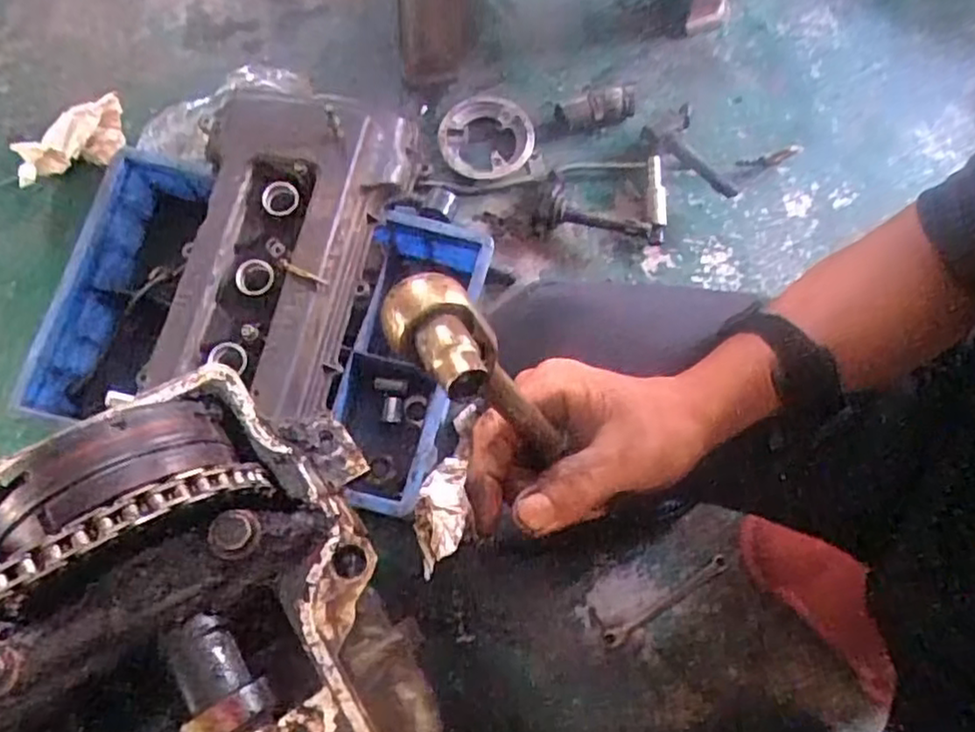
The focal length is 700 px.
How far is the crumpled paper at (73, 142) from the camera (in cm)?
89.1
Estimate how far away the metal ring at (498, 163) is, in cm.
92.8
